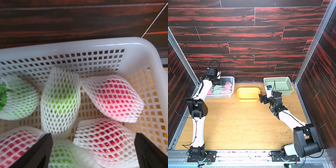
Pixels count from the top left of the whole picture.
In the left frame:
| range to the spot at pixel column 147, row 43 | 155 millimetres. |
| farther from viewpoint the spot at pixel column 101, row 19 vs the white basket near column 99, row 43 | The white basket near column 99, row 43. |
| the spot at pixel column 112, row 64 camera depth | 199 millimetres. |
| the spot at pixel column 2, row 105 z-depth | 172 millimetres. |
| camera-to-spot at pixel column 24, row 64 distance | 178 millimetres. |
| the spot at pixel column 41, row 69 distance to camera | 201 millimetres. |
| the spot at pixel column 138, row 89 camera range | 183 millimetres. |
